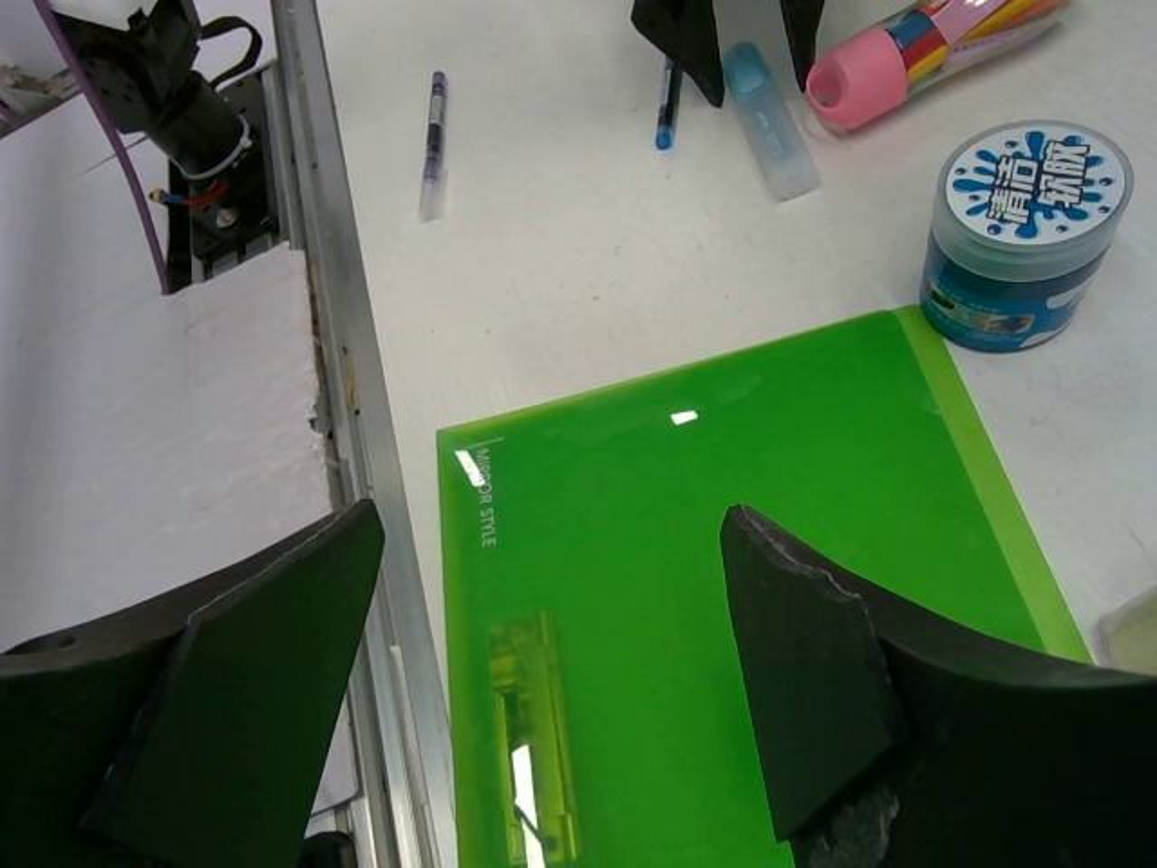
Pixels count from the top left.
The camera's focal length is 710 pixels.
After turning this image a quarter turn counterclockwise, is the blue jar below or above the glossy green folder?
Above

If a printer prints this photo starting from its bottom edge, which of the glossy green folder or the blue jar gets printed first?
The glossy green folder

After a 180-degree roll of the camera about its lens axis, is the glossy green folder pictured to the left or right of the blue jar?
Right

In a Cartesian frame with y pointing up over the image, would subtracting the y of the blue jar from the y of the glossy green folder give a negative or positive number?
Negative

